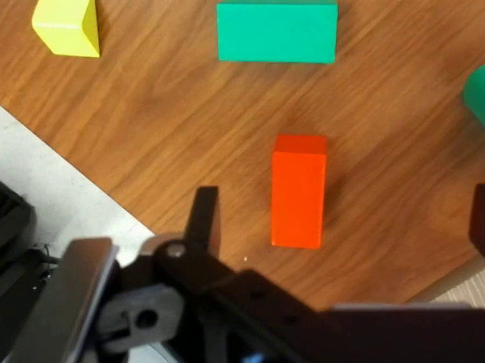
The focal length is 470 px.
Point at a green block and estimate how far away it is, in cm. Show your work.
Position in the image: (276, 31)
Edges: (216, 30), (336, 31)
Size in the image = √((336 - 216)² + (31 - 30)²) = 120 px
Physical size ≈ 6.3 cm
Distance = focal length × physical size / size in the image = 470 × 6.3 / 120 = 24.7 cm
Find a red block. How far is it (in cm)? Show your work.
Position in the image: (297, 197)
Edges: (297, 247), (299, 134)
Size in the image = √((299 - 297)² + (247 - 134)²) = 113 px
Physical size ≈ 6.9 cm
Distance = focal length × physical size / size in the image = 470 × 6.9 / 113 = 28.7 cm
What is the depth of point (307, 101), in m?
0.286
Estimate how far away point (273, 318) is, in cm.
8.3
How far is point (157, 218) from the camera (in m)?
0.334
